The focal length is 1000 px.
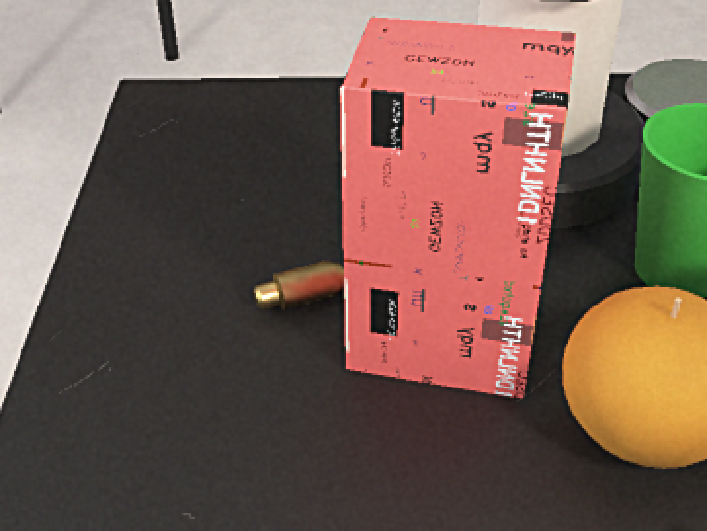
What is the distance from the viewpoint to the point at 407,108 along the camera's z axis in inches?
16.26

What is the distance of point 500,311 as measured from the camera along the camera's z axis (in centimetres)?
47.7

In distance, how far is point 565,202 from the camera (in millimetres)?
594

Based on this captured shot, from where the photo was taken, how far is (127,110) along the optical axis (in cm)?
71.8

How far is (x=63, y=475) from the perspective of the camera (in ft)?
1.57

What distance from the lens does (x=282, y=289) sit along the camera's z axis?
550 mm

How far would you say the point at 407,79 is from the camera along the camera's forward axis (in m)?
0.42

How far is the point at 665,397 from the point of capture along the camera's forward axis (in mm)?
435

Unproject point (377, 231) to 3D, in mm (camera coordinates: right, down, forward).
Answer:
(11, -16, 461)

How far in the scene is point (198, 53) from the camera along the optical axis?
2.04m
